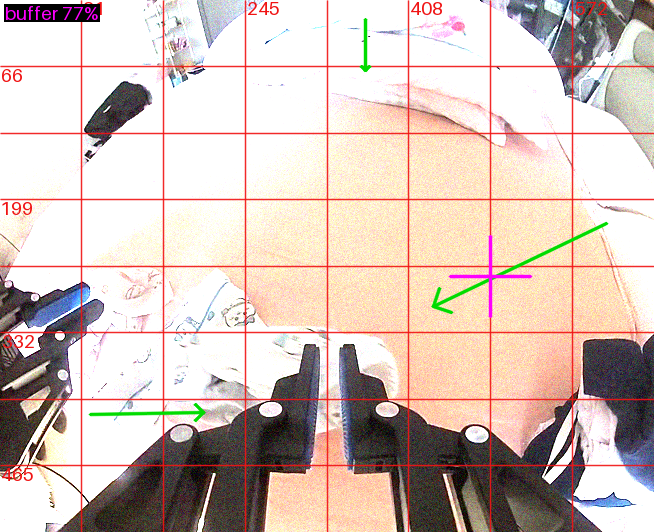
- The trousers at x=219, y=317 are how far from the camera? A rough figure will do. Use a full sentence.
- In this image, the depth of the trousers at x=219, y=317 is roughly 31 cm.
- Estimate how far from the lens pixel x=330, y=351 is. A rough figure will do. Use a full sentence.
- The distance between the camera and pixel x=330, y=351 comes out to 20 cm.
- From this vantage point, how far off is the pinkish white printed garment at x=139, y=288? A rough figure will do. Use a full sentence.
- The camera is separated from the pinkish white printed garment at x=139, y=288 by 33 cm.
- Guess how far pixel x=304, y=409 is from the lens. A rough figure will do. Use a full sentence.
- In this image, the depth of pixel x=304, y=409 is roughly 8 cm.
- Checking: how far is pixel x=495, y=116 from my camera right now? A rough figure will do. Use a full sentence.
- Relative to the camera, pixel x=495, y=116 sits at a depth of 54 cm.
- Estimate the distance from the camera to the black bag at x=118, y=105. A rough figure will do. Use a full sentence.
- Along the camera's viewing axis, the black bag at x=118, y=105 is 151 cm out.
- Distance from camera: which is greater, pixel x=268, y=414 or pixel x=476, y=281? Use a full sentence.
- Ranking pixel x=268, y=414 and pixel x=476, y=281 by depth, the farther comes out as pixel x=476, y=281.
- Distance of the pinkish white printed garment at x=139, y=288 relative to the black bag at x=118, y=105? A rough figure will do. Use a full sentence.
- The real-world distance between the black bag at x=118, y=105 and the pinkish white printed garment at x=139, y=288 is approximately 216 cm.
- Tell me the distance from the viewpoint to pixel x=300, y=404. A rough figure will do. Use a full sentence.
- The photo places pixel x=300, y=404 at a depth of 8 cm.
